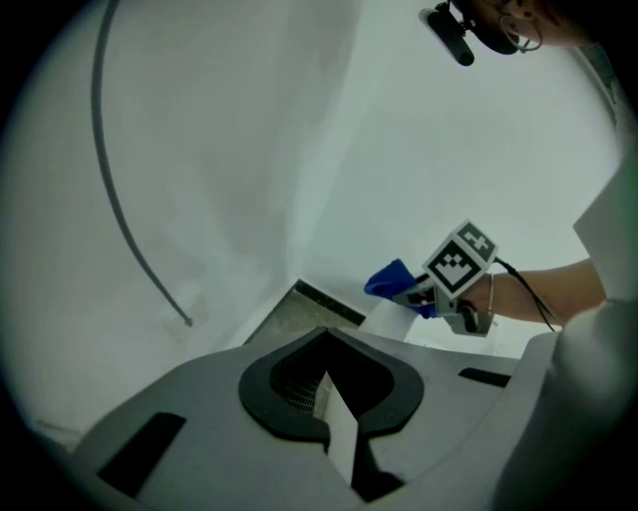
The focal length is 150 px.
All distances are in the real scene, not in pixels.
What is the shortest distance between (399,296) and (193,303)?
36.2cm

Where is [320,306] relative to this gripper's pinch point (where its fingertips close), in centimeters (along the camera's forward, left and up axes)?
(72.5, 1.6, -24.6)

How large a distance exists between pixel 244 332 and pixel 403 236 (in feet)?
2.347

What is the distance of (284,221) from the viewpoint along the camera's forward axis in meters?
0.378

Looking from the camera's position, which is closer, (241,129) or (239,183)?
(241,129)

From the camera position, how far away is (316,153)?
33.2cm

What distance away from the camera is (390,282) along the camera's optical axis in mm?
281

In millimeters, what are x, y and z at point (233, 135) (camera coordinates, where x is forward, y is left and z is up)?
(129, 100, 136)

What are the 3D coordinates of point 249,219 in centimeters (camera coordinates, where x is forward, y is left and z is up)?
(24.4, 12.6, 6.2)

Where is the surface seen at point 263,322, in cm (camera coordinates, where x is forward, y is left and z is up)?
(58.8, 24.9, -29.2)

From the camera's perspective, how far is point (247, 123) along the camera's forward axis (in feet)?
0.439

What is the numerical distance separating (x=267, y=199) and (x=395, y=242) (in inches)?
21.23

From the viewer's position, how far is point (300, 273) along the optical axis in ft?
2.662

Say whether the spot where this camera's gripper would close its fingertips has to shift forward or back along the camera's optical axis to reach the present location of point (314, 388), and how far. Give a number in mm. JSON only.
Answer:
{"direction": "back", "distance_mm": 26}

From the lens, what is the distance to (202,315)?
22.8cm

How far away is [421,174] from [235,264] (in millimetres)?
661

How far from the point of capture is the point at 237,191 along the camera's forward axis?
0.186 metres

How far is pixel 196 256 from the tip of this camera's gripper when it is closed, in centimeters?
19.6

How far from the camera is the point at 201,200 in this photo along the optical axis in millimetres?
141

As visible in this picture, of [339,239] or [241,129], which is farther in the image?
[339,239]

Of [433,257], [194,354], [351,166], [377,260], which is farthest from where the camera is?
[377,260]

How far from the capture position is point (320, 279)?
2.589ft

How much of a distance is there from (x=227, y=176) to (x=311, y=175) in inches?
10.45

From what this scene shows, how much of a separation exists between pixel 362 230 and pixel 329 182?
0.241 meters

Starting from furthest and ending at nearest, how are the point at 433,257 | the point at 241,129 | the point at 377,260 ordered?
the point at 377,260 → the point at 433,257 → the point at 241,129

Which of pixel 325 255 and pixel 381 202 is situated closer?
pixel 381 202

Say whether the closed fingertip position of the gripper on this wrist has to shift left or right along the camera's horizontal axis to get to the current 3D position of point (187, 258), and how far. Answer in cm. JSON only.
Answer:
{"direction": "left", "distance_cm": 18.2}
